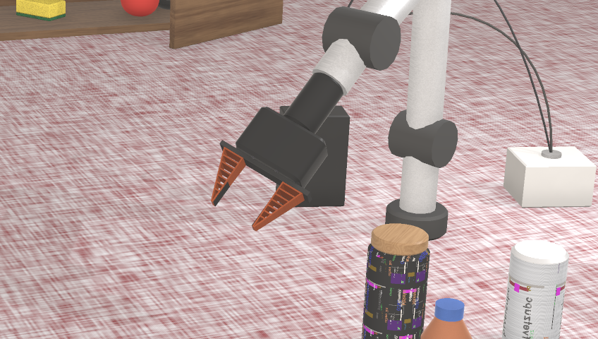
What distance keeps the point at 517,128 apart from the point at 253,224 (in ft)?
3.15

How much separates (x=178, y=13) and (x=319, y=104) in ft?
4.03

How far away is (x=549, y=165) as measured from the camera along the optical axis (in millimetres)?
2172

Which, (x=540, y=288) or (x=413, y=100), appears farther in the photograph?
(x=413, y=100)

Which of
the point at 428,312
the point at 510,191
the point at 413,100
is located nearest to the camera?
the point at 428,312

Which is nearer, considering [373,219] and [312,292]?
[312,292]

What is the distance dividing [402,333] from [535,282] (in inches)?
6.38

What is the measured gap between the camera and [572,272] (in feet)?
6.43

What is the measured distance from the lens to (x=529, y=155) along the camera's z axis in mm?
2213

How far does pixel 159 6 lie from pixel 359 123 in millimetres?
818

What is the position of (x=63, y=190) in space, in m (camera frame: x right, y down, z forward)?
(-0.342, 0.030, 2.159)

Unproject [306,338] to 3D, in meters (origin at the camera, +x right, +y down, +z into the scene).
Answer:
(0.009, 0.197, 1.730)

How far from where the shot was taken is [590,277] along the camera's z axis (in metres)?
1.95

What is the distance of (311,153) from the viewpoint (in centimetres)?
172.9

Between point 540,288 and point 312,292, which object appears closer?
point 540,288

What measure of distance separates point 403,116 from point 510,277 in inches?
15.32

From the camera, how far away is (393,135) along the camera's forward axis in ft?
6.64

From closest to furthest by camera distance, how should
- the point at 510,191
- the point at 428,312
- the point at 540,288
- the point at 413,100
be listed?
the point at 540,288 < the point at 428,312 < the point at 413,100 < the point at 510,191

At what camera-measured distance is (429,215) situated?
2039mm

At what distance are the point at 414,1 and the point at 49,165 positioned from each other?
0.69 m

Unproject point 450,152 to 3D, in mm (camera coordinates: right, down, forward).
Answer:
(208, -23, 2031)

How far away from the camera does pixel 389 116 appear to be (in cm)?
259.2

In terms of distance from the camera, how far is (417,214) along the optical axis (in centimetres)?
203.9
